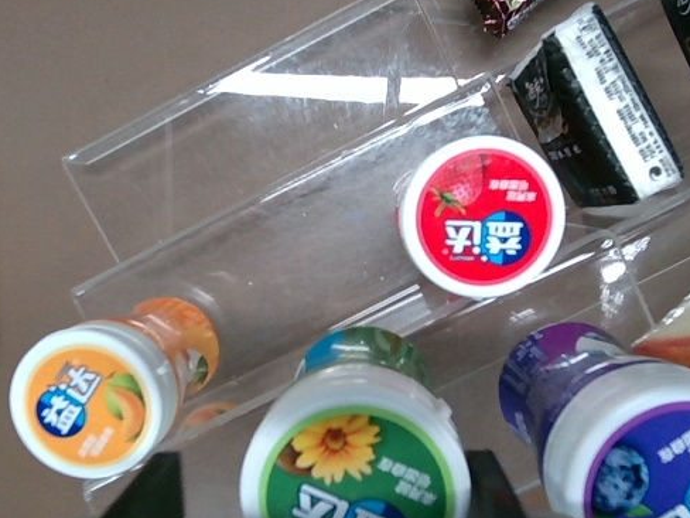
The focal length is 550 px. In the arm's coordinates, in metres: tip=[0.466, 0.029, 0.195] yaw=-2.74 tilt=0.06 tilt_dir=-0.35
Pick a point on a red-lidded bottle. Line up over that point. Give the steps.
Red-lidded bottle: at (482, 214)
Spot straight below the gripper: (328, 461)
Gap right in the picture ≈ 0.050 m
Gap up in the picture ≈ 0.069 m
Picture right, in the arm's axes = (cos(yaw), sin(yaw)) = (cos(-2.74), sin(-2.74)) = (-0.920, -0.391)
Picture up, in the arm's axes = (-sin(yaw), cos(yaw)) = (0.391, -0.920)
Move = gap right * picture right + gap up * picture up = 0.050 * (-0.920, -0.391) + 0.069 * (0.391, -0.920) = (-0.019, -0.083) m
Goal = tip + move = (0.466, 0.029) + (-0.019, -0.083) = (0.447, -0.054) m
Distance to move = sqrt((-0.019)^2 + (-0.083)^2) = 0.085 m
Lined up before moving (within 0.02 m)? 0.085 >= 0.02, so no
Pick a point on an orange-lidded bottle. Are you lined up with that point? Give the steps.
Orange-lidded bottle: at (95, 398)
Spot straight below the gripper: (328, 461)
Gap right in the picture ≈ -0.084 m
Gap up in the picture ≈ 0.010 m
Picture right, in the arm's axes = (cos(yaw), sin(yaw)) = (cos(-2.74), sin(-2.74)) = (-0.920, -0.391)
Picture up, in the arm's axes = (-sin(yaw), cos(yaw)) = (0.391, -0.920)
Move = gap right * picture right + gap up * picture up = -0.084 * (-0.920, -0.391) + 0.010 * (0.391, -0.920) = (0.081, 0.024) m
Goal = tip + move = (0.466, 0.029) + (0.081, 0.024) = (0.547, 0.053) m
Distance to move = sqrt(0.081^2 + 0.024^2) = 0.084 m
Lined up (within 0.02 m)? 0.084 >= 0.02, so no
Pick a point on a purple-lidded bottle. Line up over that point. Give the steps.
Purple-lidded bottle: at (668, 459)
Spot straight below the gripper: (328, 461)
Gap right in the picture ≈ 0.081 m
Gap up in the picture ≈ 0.012 m
Picture right, in the arm's axes = (cos(yaw), sin(yaw)) = (cos(-2.74), sin(-2.74)) = (-0.920, -0.391)
Picture up, in the arm's axes = (-sin(yaw), cos(yaw)) = (0.391, -0.920)
Move = gap right * picture right + gap up * picture up = 0.081 * (-0.920, -0.391) + 0.012 * (0.391, -0.920) = (-0.070, -0.043) m
Goal = tip + move = (0.466, 0.029) + (-0.070, -0.043) = (0.396, -0.014) m
Distance to move = sqrt((-0.070)^2 + (-0.043)^2) = 0.082 m
Lined up before moving (within 0.02 m)? 0.082 >= 0.02, so no
